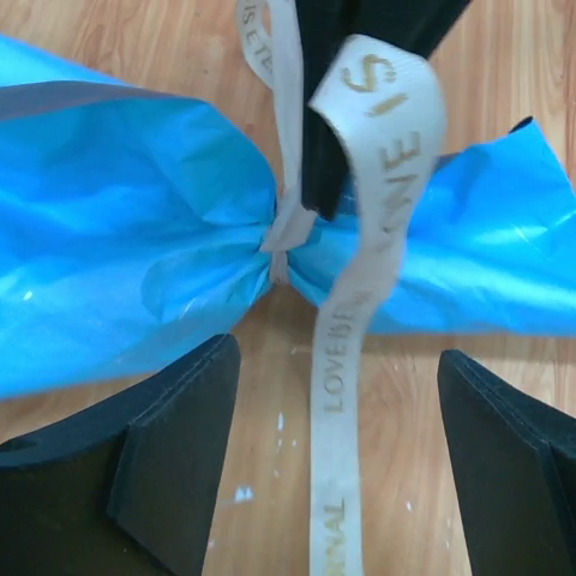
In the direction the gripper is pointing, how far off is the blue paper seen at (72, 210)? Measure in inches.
Close to 3.5 in.
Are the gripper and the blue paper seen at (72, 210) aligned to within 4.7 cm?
No.
